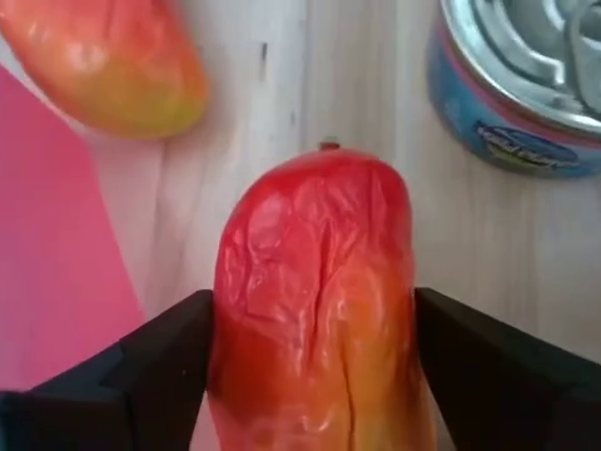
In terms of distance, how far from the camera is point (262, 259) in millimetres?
91

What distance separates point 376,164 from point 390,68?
6.5cm

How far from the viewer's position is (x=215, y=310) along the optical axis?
0.097 meters

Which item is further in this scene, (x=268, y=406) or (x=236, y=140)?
(x=236, y=140)

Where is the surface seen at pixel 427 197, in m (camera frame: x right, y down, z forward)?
(0.042, -0.009, 0.138)

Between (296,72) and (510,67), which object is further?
(296,72)

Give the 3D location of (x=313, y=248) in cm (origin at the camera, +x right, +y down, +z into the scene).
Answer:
(0.3, 0.5, 8.9)

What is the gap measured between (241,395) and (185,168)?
9.2 centimetres

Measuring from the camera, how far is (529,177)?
13.3 centimetres

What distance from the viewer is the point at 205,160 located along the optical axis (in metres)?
0.152

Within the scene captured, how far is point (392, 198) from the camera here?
0.097 meters

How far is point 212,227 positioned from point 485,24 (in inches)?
4.06

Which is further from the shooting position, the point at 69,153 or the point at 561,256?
the point at 69,153

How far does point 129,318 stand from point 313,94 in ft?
0.348

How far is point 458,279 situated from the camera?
13.2cm

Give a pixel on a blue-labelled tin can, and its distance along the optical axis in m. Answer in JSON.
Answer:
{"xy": [561, 87], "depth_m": 0.098}

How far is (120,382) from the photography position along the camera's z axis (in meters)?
0.058

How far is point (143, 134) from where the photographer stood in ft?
0.445

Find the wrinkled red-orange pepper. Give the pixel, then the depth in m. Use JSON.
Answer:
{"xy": [314, 301], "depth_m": 0.086}
